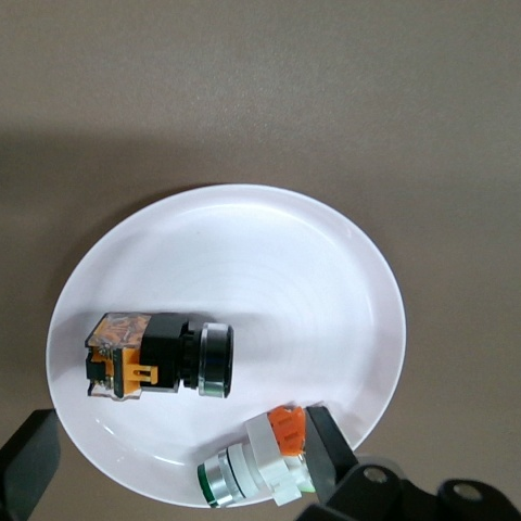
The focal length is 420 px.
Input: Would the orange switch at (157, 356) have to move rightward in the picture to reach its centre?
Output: yes
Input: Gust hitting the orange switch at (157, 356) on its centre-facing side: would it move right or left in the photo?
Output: left
